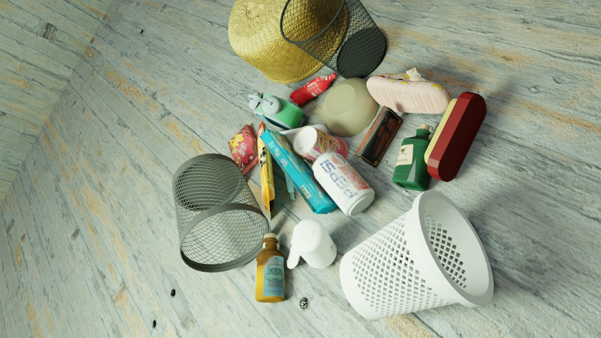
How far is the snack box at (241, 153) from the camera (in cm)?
124.5
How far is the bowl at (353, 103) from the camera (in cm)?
103.5
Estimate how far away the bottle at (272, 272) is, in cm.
101.0
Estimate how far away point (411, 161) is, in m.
0.832
